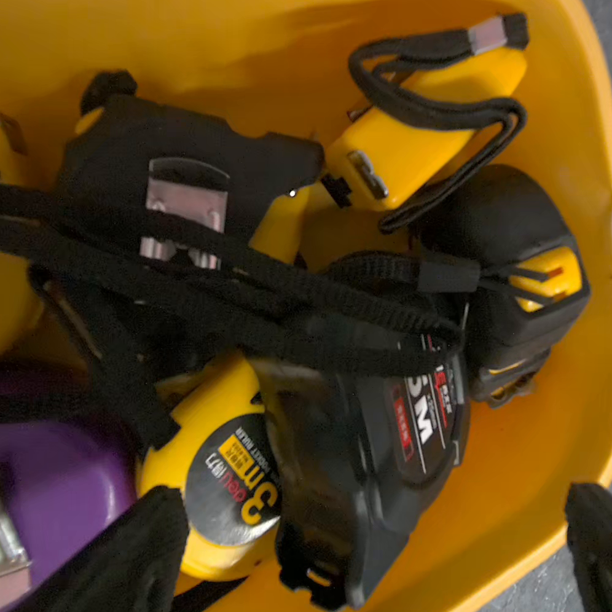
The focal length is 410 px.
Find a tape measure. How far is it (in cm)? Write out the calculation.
Location: (217, 462)
Endpoints: (188, 393), (231, 579)
Size in pixels = sqrt((231 - 188)^2 + (579 - 393)^2) = 191 px
Real size ≈ 5.5 cm
Distance from the camera = focal length * real size / size in pixels = 410 * 5.5 / 191 = 11.8 cm
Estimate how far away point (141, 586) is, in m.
0.085
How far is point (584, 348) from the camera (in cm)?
14.1
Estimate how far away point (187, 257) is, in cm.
10.3
